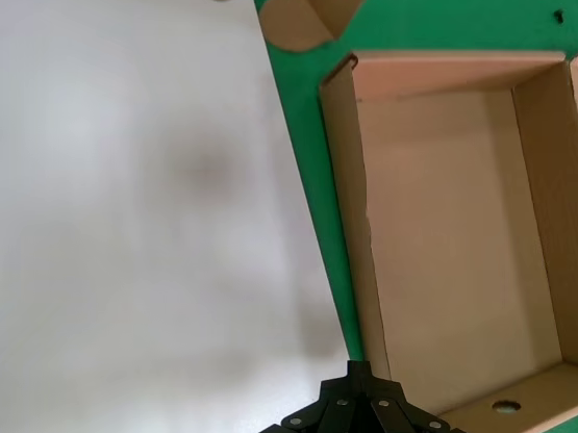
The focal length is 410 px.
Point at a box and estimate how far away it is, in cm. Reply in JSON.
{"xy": [505, 219], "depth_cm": 31.3}
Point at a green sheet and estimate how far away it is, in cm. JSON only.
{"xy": [418, 8], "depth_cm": 30.4}
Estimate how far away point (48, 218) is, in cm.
20.5
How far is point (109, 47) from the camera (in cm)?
22.2
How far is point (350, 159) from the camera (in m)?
0.241
